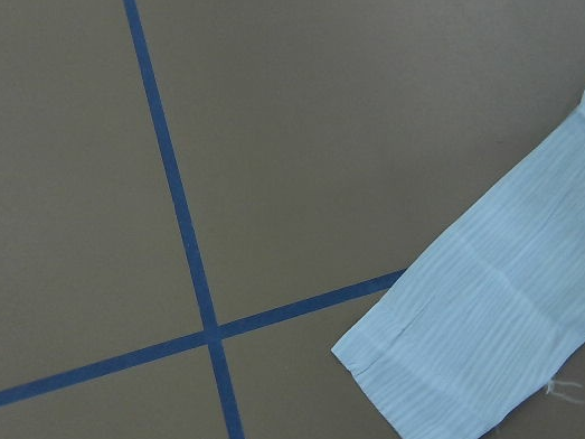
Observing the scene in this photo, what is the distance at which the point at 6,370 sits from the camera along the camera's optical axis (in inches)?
14.28

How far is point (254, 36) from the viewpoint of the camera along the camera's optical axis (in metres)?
0.447

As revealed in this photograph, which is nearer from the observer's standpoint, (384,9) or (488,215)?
(488,215)

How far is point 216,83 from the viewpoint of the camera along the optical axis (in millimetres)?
433

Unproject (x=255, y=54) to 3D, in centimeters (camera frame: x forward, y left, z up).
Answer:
(44.2, 3.1, 13.9)

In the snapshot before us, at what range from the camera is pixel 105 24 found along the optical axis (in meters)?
0.451

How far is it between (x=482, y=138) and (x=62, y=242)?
0.336 m

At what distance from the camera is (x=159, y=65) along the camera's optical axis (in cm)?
43.8

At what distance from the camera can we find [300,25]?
451 mm

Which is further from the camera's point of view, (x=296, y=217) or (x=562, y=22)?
(x=562, y=22)

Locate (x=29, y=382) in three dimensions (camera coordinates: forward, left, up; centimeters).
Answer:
(36.0, 17.9, -11.1)

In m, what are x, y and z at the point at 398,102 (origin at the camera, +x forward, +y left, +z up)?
(0.428, -0.088, 0.097)

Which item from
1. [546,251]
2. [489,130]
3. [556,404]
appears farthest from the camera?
[489,130]

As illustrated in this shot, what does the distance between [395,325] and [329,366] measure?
5.5 centimetres

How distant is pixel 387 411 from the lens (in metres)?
0.352

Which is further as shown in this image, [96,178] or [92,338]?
[96,178]

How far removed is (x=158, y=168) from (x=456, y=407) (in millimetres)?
280

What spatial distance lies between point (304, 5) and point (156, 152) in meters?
0.185

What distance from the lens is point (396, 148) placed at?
41.5 centimetres

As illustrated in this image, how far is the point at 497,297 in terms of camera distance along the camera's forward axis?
37.5 centimetres

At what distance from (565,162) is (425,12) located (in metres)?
0.176

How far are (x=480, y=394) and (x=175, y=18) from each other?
0.386 metres

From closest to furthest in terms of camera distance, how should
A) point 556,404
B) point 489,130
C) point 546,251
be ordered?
point 556,404 < point 546,251 < point 489,130
